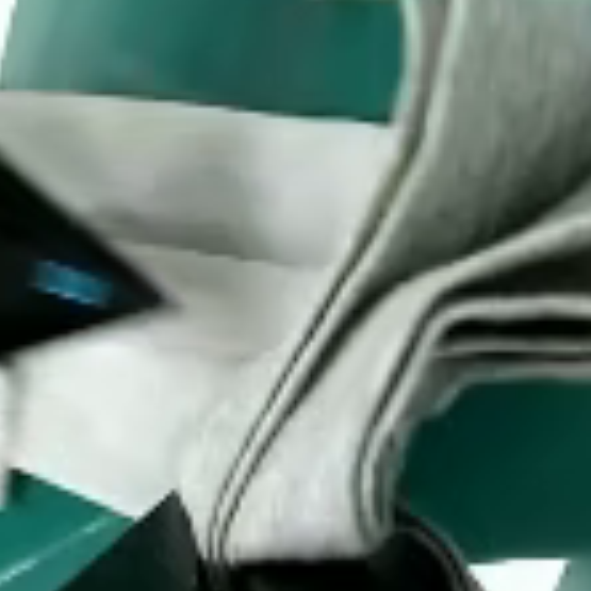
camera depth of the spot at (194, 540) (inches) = 5.6
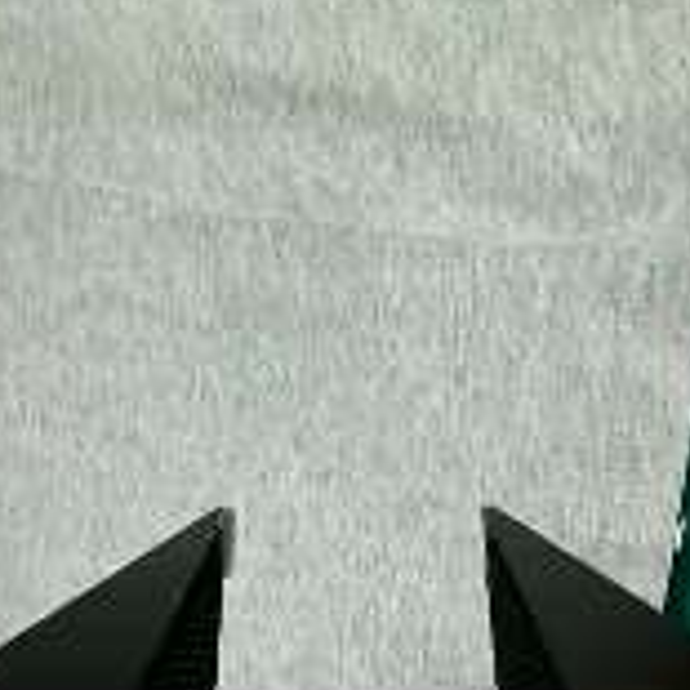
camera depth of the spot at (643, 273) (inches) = 10.0
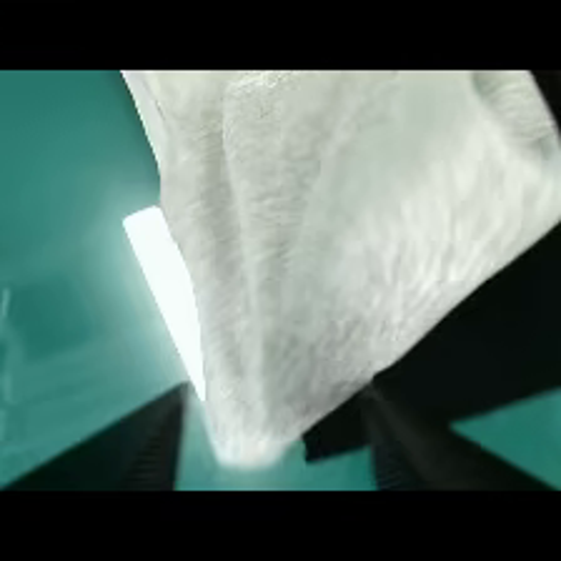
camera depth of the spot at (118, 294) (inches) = 13.4
